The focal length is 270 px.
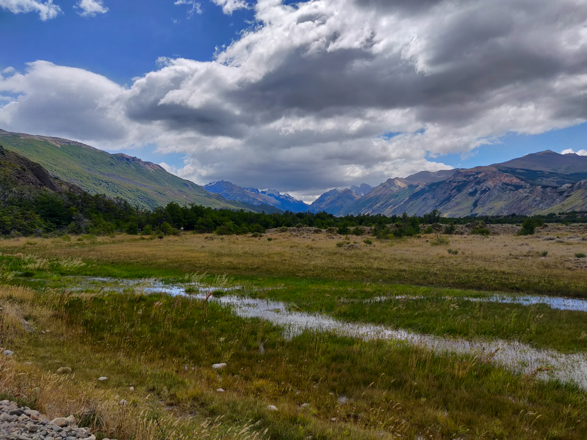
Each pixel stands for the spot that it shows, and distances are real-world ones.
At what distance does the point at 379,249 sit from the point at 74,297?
42206 millimetres

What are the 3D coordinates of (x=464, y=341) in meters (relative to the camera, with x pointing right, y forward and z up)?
(7.27, 11.68, -5.17)

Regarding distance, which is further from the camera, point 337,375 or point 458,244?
point 458,244

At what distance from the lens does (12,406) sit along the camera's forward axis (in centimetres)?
425

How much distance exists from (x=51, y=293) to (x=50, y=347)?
25.5 ft

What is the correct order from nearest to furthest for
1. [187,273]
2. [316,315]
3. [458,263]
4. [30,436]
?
[30,436], [316,315], [187,273], [458,263]

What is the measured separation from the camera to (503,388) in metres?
7.66

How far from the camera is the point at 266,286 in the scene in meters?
21.8

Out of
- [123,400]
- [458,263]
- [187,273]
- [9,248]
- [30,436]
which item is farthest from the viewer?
[9,248]

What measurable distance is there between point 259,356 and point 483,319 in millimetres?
11663

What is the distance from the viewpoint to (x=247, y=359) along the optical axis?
9.29 metres

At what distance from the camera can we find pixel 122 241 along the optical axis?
206ft

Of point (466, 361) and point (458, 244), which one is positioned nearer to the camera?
point (466, 361)

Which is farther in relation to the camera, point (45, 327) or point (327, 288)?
point (327, 288)

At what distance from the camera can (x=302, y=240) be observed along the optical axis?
6600cm

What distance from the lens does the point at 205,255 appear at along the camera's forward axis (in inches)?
1526

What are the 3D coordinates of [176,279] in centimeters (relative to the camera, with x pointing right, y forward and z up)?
(-1025, 2406, -521)

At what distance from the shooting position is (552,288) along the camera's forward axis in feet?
71.0

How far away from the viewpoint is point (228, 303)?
16828 millimetres

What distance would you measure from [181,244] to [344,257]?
3412cm

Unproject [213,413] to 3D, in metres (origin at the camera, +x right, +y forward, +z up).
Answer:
(-1.77, 6.11, -4.30)

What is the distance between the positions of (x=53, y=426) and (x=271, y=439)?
3.64 m

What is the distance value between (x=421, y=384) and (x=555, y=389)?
3741 millimetres
